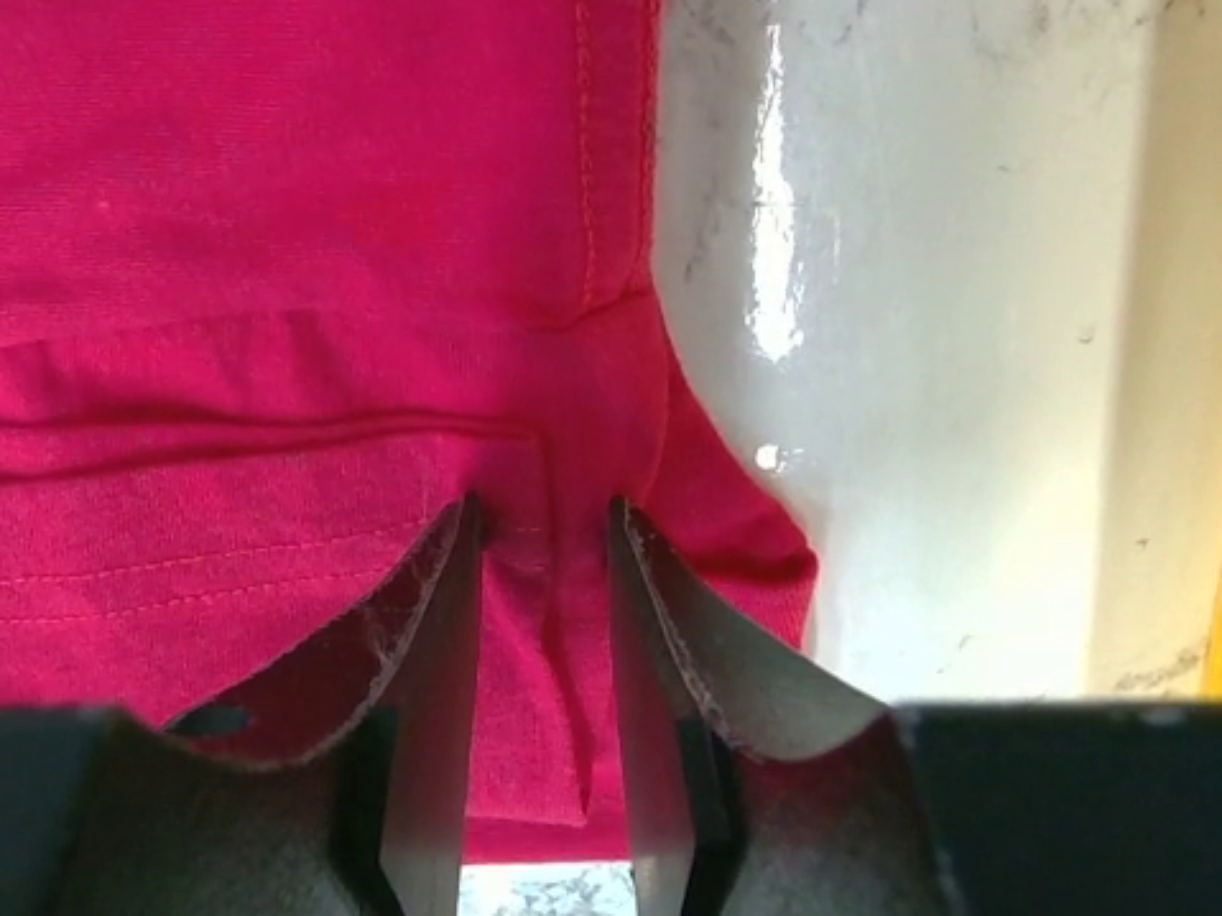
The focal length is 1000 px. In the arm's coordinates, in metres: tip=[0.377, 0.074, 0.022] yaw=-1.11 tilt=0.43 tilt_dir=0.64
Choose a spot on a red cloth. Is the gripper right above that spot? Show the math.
Red cloth: pixel (197, 118)
Going straight down, the gripper lands at: (541, 527)
Gap right in the image ≈ -0.042 m
Gap up in the image ≈ 0.061 m
Image right, in the arm's axes = (cos(yaw), sin(yaw)) = (cos(-1.11), sin(-1.11)) = (0.445, -0.896)
Image up, in the arm's axes = (-sin(yaw), cos(yaw)) = (0.896, 0.445)
Move = gap right × image right + gap up × image up = -0.042 × (0.445, -0.896) + 0.061 × (0.896, 0.445) = (0.036, 0.065) m
Target = tip + move = (0.377, 0.074) + (0.036, 0.065) = (0.413, 0.139) m
Distance to move = √(0.036² + 0.065²) = 0.074 m
Lined up (within 0.02 m)? 0.074 ≥ 0.02, so no
